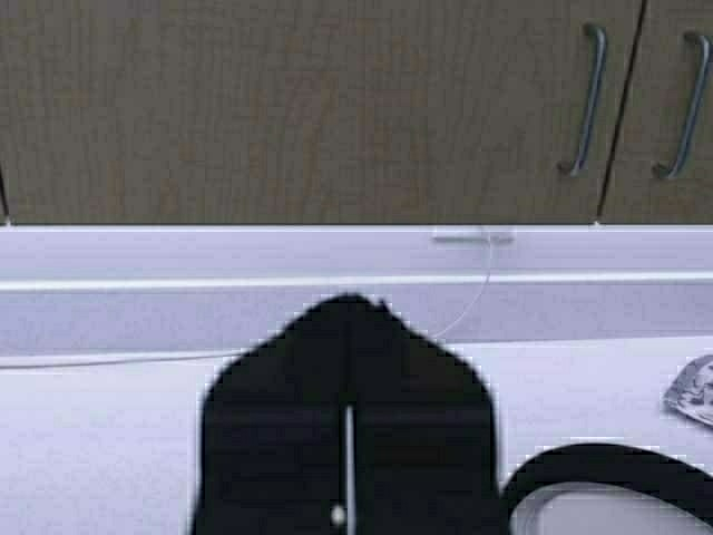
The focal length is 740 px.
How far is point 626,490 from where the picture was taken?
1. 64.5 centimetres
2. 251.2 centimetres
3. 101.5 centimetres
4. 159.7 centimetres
1. 64.5 centimetres
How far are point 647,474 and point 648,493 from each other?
1.8 centimetres
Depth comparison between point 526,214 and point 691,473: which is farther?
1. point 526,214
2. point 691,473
2. point 691,473
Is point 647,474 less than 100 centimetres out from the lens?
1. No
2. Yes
2. Yes
